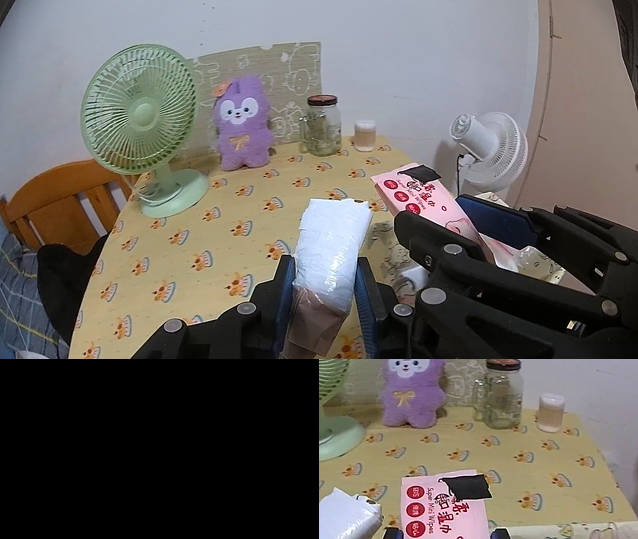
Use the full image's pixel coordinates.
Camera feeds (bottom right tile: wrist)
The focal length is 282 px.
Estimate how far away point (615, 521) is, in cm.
34.7
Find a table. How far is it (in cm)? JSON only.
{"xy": [549, 467], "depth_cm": 45.9}
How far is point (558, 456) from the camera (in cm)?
49.0
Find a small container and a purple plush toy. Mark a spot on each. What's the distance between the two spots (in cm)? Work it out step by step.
Small container: at (551, 413), depth ≈ 54.6 cm
Purple plush toy: at (413, 378), depth ≈ 55.1 cm
Difference across the image ≈ 29.2 cm
Depth difference = 55.1 - 54.6 = 0.5 cm
Distance = √(difference across the image² + depth difference²) = √(29.2² + 0.5²) = 29.2 cm
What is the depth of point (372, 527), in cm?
13.3
